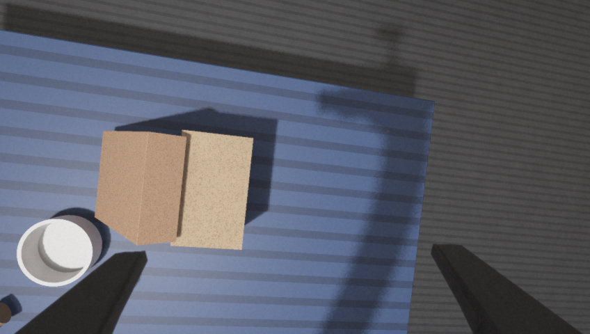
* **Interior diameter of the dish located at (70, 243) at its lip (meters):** 0.08
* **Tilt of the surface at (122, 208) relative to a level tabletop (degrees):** 56
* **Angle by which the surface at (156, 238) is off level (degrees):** 34
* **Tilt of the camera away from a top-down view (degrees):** 11
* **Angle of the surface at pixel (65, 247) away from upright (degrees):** 90
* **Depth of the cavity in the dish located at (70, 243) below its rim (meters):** 0.04
